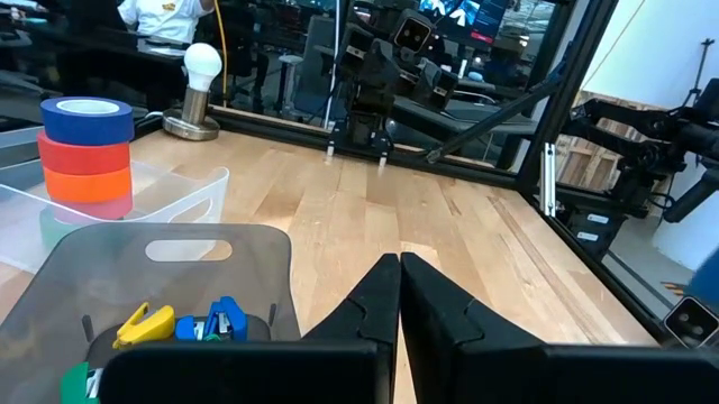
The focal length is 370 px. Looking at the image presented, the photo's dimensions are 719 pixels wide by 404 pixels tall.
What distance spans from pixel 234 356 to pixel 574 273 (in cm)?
55.5

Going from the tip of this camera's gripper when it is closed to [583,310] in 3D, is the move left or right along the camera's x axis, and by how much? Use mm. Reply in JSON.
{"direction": "right", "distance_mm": 246}

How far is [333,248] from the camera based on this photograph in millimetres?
423

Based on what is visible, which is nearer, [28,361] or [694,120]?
[28,361]

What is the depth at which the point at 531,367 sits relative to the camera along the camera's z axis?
1.46 inches

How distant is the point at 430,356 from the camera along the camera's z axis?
2.81 inches

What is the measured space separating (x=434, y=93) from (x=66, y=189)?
18.82 inches

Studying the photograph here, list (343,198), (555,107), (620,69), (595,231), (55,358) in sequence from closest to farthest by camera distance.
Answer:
(55,358) → (343,198) → (555,107) → (595,231) → (620,69)

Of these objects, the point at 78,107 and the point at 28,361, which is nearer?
the point at 28,361

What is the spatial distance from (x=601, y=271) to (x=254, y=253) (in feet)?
1.582

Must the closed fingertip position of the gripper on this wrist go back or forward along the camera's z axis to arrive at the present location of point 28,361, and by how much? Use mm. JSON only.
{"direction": "forward", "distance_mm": 85}

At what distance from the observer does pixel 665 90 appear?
2.685m

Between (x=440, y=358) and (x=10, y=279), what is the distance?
366 millimetres

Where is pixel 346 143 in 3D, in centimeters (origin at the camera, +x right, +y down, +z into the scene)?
(-3.3, -12.7, 73.6)

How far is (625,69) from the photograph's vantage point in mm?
2748

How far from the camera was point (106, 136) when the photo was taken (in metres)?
0.296

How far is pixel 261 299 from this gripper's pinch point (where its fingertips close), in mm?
219

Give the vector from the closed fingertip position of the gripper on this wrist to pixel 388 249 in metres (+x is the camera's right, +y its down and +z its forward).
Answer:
(0.021, 0.035, 0.337)

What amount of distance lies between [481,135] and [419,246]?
37.9cm

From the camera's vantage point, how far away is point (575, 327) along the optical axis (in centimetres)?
38.6

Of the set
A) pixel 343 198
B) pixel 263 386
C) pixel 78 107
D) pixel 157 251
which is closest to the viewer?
pixel 263 386

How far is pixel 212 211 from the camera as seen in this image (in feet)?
1.150

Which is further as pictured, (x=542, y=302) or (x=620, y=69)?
(x=620, y=69)

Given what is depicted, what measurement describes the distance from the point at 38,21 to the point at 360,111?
1981 millimetres

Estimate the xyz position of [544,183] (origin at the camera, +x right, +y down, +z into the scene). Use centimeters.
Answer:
(35.8, -4.4, 71.5)

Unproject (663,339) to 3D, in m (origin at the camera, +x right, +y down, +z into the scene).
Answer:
(0.328, 0.146, 0.392)

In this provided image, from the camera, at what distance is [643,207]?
791mm
